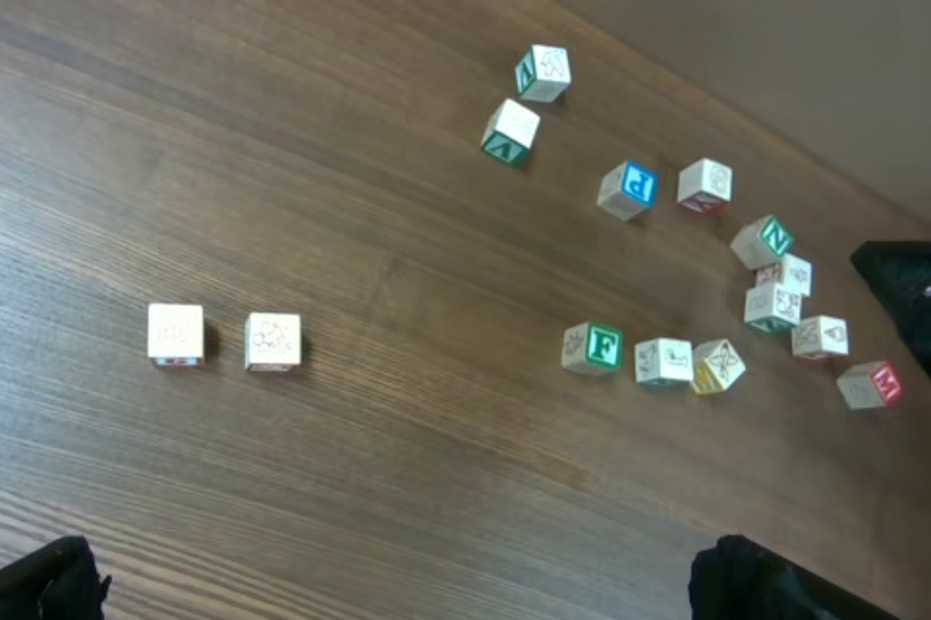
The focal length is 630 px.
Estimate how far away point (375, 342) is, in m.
0.422
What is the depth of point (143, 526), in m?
0.356
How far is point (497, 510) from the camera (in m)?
0.426
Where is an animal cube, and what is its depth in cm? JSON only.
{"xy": [510, 132], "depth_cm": 45.5}
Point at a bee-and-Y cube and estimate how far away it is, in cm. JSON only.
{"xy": [819, 337], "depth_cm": 52.1}
